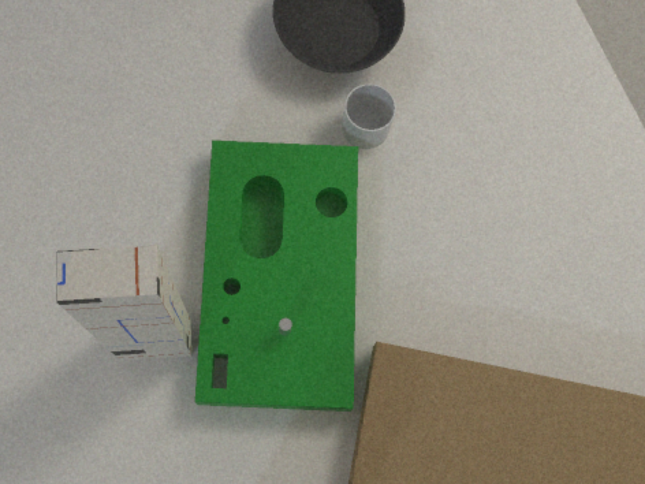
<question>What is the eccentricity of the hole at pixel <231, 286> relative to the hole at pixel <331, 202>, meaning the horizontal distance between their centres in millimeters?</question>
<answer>101 millimeters</answer>
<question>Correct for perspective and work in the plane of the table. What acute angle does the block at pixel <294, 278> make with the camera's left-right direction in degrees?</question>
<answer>88 degrees</answer>
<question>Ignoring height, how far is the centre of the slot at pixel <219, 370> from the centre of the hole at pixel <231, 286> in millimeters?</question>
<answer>64 millimeters</answer>
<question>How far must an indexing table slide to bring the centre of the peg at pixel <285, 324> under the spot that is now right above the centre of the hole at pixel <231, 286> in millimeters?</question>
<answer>51 millimeters</answer>
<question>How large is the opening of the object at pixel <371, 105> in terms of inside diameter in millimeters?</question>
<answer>38 millimeters</answer>
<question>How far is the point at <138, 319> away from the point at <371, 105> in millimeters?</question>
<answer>303 millimeters</answer>
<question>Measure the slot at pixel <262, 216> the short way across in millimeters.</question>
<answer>33 millimeters</answer>
